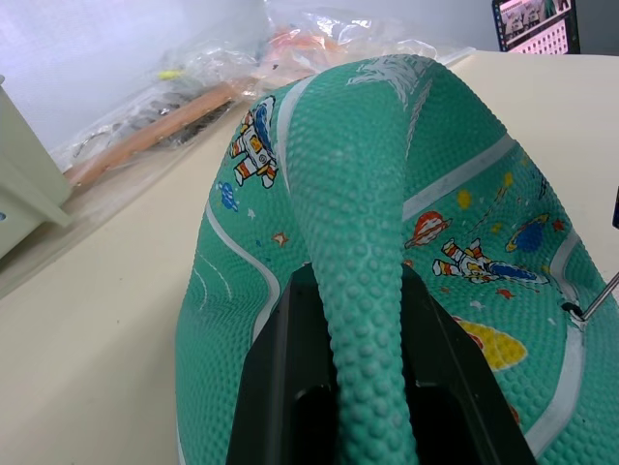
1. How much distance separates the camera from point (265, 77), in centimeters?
About 45.2 centimeters.
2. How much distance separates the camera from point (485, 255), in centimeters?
About 12.9 centimeters.
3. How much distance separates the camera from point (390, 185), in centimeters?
About 7.0 centimeters.
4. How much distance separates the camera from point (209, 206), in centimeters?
About 14.5 centimeters.
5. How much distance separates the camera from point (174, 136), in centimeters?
About 43.2 centimeters.
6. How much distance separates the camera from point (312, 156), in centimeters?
About 7.4 centimeters.
